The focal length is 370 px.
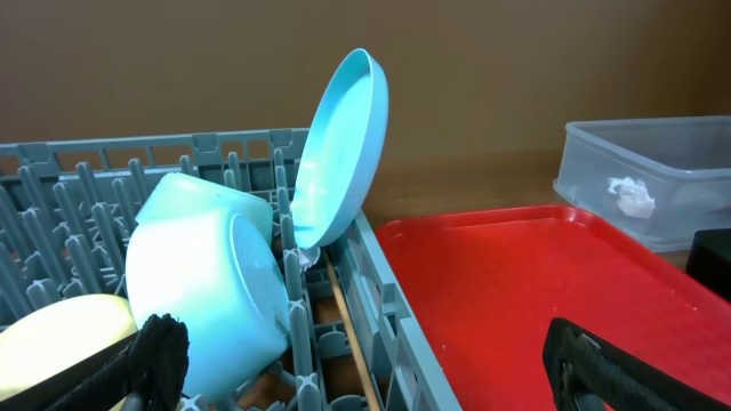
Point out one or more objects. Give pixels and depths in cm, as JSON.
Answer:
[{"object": "wooden chopstick", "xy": [348, 331], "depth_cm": 29.1}]

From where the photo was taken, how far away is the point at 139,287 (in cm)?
17.4

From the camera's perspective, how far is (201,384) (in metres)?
0.187

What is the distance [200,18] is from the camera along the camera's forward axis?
0.488m

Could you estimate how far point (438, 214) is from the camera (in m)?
0.501

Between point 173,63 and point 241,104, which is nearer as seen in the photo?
point 173,63

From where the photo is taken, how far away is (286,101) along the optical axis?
568mm

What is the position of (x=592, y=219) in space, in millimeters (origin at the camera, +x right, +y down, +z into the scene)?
(286, 16, 468)

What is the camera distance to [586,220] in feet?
1.549

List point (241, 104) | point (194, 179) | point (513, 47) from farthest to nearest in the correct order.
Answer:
1. point (513, 47)
2. point (241, 104)
3. point (194, 179)

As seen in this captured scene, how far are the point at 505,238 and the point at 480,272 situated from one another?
0.270 feet

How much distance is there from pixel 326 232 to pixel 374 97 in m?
0.104

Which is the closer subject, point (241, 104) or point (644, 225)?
point (644, 225)

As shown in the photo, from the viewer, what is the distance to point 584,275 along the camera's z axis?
388mm

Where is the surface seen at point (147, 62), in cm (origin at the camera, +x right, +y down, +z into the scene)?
(-29.6, -19.6, 49.8)

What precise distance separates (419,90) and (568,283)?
0.379 meters

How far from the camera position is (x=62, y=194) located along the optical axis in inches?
13.94

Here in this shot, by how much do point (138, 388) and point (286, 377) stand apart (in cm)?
20.2
